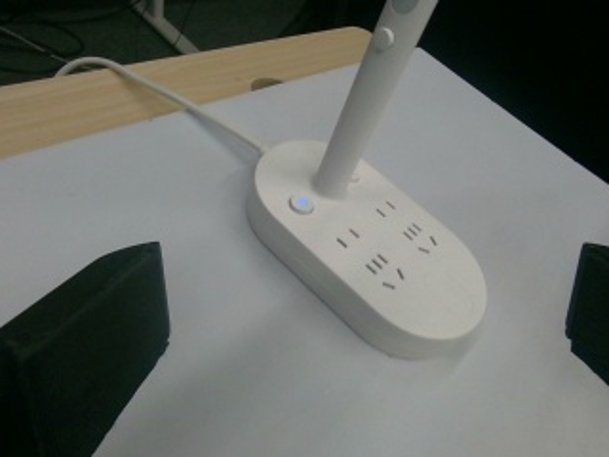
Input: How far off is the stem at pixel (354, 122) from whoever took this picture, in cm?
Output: 23.1 cm.
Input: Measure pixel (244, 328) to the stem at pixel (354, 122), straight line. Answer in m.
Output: 0.132 m.
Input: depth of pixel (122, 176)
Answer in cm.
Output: 28.1 cm.
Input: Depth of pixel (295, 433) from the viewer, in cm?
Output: 20.8 cm.
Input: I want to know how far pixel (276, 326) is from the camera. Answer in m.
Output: 0.242 m.
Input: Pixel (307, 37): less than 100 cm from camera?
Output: Yep.
